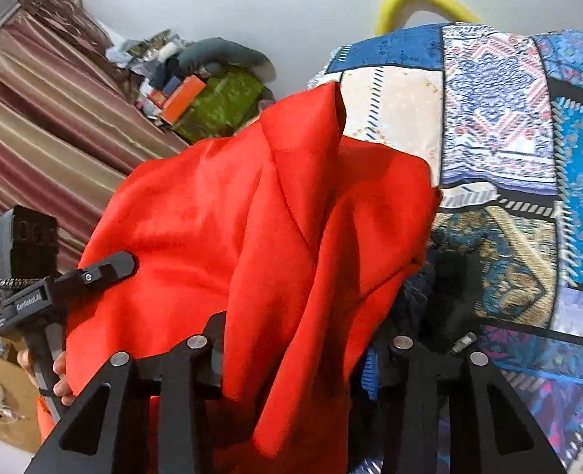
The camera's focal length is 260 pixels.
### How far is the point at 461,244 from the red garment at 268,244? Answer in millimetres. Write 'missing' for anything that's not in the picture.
210 mm

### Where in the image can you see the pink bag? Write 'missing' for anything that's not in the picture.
missing

